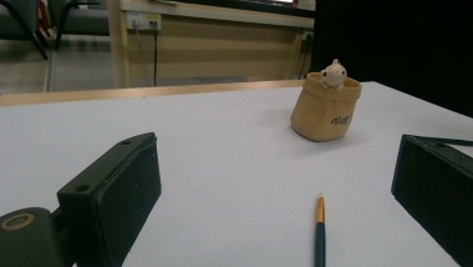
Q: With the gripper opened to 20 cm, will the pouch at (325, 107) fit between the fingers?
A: yep
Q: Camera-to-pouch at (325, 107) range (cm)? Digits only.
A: 34.3
